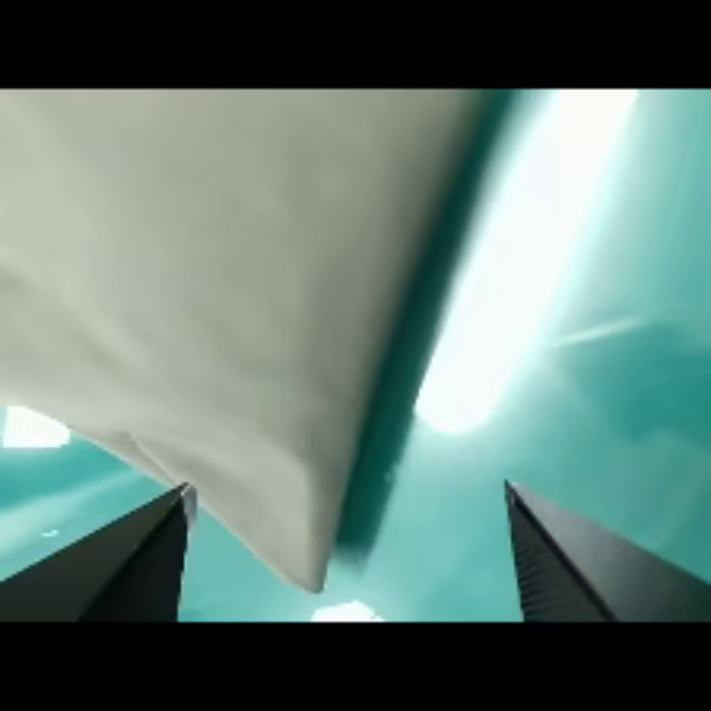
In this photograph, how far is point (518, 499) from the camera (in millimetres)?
155

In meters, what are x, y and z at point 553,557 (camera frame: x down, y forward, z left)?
(0.030, 0.136, -0.046)

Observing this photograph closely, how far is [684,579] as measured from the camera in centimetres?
11.5

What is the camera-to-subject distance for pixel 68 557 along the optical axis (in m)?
0.128

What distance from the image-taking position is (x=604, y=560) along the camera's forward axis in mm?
122

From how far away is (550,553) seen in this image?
5.39 inches

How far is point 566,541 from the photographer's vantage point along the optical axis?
5.18 inches

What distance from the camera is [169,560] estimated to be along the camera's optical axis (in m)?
0.153

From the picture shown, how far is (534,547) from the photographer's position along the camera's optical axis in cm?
14.5

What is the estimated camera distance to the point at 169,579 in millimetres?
153
